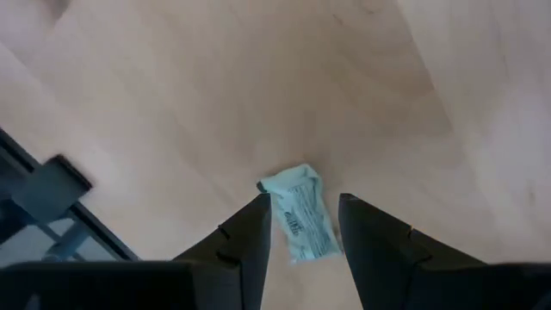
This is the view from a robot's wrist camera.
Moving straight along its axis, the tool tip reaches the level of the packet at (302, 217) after 0.9 in.
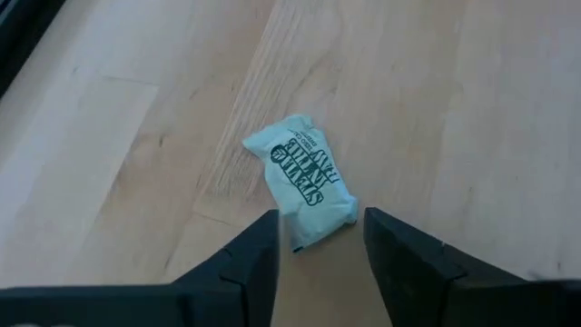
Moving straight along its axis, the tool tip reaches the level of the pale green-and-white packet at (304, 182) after 0.3 in.
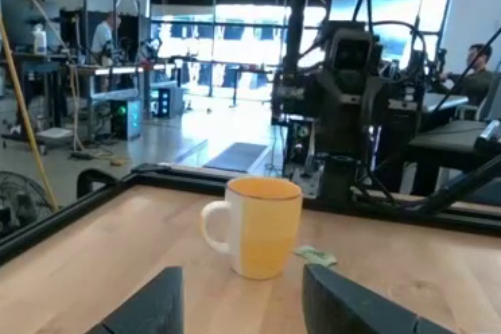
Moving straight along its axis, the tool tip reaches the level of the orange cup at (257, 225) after 13.3 in.
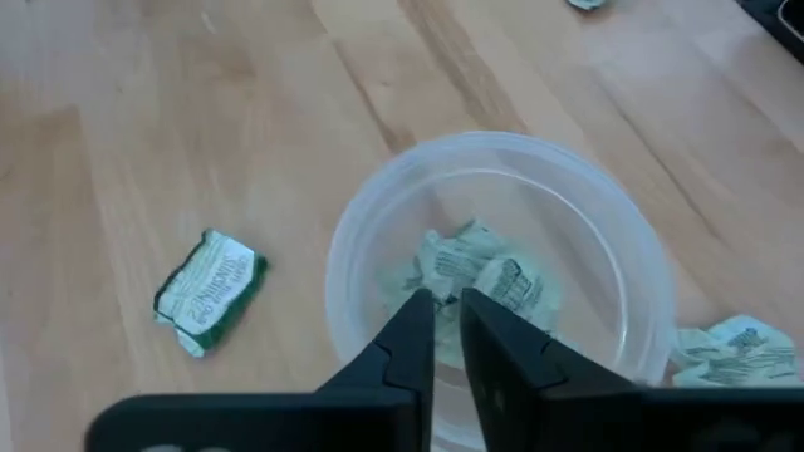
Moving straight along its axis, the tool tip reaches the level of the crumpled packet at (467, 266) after 1.7 in.
